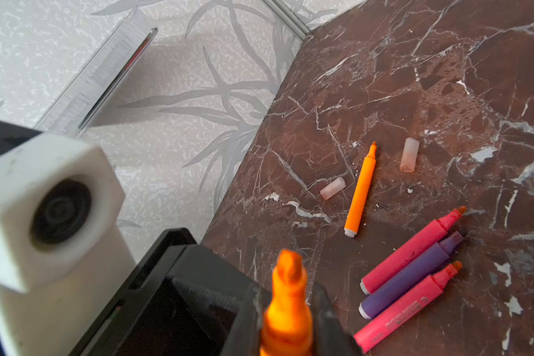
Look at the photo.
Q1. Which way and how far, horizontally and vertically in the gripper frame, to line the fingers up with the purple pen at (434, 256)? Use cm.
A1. Right by 13.7 cm, down by 11.2 cm

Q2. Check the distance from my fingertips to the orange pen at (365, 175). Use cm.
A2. 28.5 cm

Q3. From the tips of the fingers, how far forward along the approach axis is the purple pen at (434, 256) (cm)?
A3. 11.3 cm

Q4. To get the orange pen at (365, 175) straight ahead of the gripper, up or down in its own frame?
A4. Down

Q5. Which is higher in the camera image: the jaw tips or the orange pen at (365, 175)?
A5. The orange pen at (365, 175)

